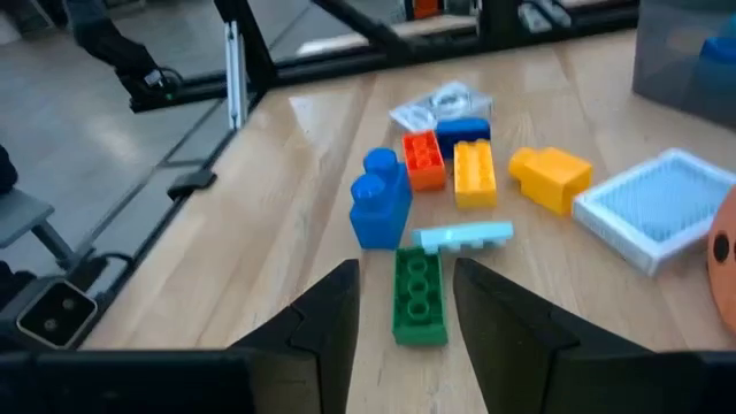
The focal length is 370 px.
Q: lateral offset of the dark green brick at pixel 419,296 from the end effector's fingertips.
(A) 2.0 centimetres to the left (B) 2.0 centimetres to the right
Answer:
B
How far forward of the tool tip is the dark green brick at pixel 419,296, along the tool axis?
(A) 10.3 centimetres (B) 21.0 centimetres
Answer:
A
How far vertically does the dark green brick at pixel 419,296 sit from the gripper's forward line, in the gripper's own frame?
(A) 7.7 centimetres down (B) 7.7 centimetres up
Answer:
A
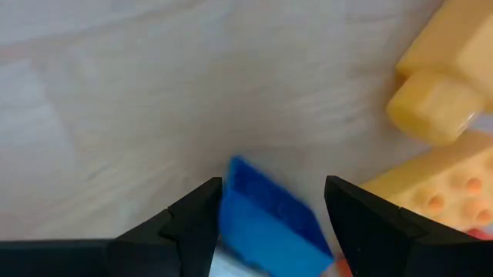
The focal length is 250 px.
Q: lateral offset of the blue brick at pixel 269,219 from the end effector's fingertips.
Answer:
0.2 centimetres to the left.
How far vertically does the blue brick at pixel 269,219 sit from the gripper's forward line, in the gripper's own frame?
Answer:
0.4 centimetres down.
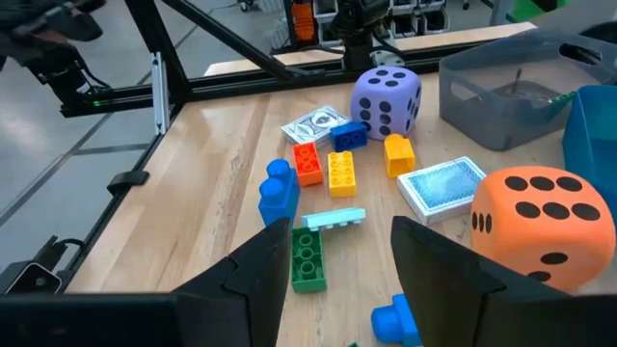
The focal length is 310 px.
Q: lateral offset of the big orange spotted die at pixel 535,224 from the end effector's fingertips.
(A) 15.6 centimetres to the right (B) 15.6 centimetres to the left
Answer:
A
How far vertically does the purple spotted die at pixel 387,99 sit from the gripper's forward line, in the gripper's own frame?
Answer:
0.5 centimetres up.
